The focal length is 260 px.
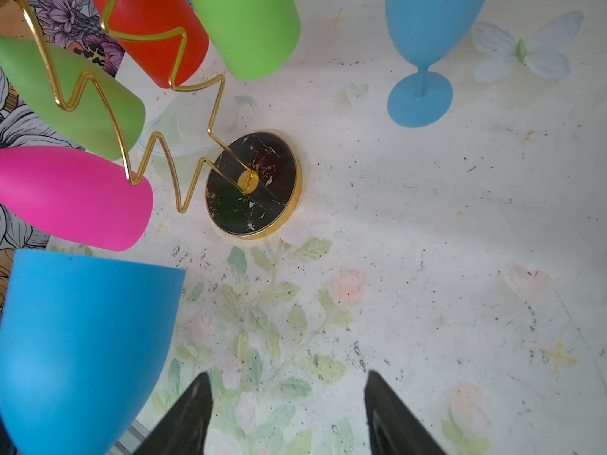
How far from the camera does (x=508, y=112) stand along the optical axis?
0.313m

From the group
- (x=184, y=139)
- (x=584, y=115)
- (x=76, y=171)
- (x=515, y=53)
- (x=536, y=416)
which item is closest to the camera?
(x=76, y=171)

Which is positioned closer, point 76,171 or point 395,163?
point 76,171

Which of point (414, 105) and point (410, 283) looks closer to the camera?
point (410, 283)

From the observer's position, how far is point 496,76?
1.073 feet

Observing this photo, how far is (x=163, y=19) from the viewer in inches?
9.33

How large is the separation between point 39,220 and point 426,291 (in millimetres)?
370

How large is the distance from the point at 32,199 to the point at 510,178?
1.460ft

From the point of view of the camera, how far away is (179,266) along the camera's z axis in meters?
0.402

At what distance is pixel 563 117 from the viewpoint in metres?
0.295

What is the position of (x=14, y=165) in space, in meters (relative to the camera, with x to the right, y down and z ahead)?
(-0.214, -0.043, 0.177)

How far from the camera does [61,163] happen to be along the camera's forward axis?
19.7cm

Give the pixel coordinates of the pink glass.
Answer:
(48, 192)

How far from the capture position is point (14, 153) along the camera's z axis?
182 mm

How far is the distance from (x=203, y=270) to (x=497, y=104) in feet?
1.425

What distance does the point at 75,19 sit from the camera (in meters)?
0.561

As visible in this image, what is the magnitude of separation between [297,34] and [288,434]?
400mm

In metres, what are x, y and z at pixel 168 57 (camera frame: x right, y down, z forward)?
(-0.138, -0.162, 0.259)
